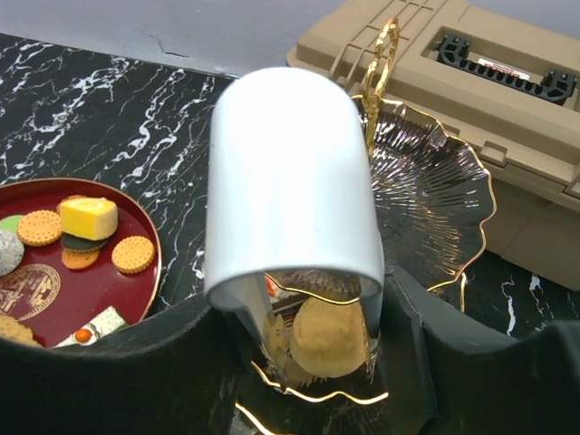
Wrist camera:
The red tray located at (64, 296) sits 0.42 meters from the gripper's fingertips.
